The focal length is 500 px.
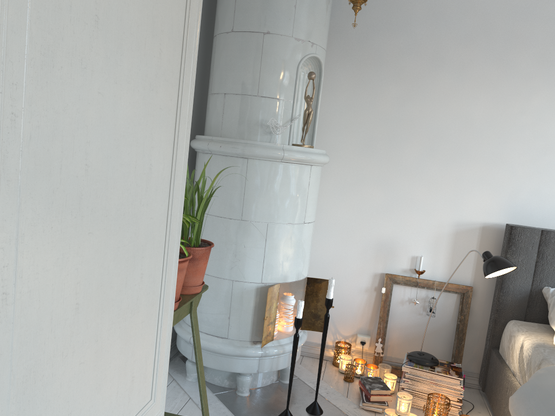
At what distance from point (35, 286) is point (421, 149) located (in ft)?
9.14

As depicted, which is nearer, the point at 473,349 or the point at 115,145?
the point at 115,145

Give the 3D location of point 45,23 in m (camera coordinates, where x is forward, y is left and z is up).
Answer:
(0.50, 0.23, 0.18)

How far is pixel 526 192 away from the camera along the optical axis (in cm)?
294

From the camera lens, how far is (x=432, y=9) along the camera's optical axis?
9.70 feet

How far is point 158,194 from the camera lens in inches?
32.1

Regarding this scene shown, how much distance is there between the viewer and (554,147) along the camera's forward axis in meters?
2.89

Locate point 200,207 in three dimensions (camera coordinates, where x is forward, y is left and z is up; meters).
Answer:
(1.70, 0.27, 0.00)

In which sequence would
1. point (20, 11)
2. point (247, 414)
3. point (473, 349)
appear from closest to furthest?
1. point (20, 11)
2. point (247, 414)
3. point (473, 349)

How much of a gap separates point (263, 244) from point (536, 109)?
1791 mm

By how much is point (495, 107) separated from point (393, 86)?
607 mm

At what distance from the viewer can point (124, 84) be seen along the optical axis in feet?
2.18

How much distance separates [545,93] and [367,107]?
1.01 meters

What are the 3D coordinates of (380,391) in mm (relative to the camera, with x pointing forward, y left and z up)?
(2682, -561, -996)

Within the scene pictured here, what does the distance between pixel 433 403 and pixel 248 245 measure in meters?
1.34

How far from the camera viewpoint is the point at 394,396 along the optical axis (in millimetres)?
2823

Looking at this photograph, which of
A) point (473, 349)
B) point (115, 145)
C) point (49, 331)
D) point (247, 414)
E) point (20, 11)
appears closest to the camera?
point (20, 11)

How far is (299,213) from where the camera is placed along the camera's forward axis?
8.51 feet

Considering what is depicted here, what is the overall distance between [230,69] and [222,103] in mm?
173

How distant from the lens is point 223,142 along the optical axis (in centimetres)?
248

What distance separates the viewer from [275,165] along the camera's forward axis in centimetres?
248

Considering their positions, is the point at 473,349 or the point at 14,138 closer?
the point at 14,138
